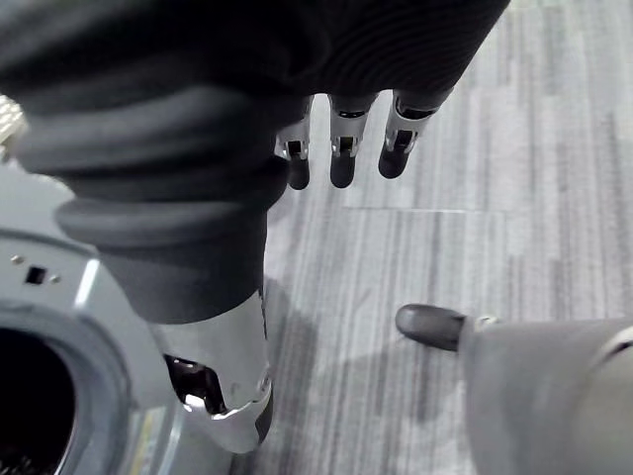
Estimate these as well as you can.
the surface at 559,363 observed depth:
20.1 centimetres
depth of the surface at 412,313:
53.8 centimetres
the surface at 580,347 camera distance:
18.6 centimetres
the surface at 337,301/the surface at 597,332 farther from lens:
the surface at 337,301
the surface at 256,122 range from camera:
4.9 centimetres
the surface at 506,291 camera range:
51.5 centimetres
